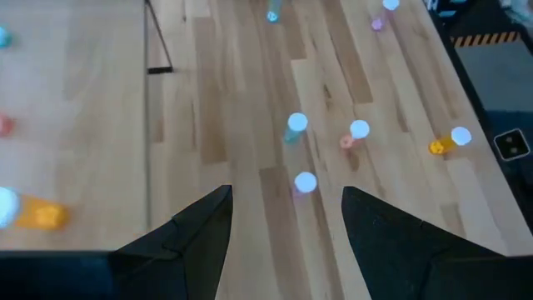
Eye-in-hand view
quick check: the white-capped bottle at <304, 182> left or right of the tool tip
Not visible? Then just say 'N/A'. right
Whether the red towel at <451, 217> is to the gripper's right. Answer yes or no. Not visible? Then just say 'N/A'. N/A
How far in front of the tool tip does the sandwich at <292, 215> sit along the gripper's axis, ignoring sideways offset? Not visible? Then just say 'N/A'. N/A
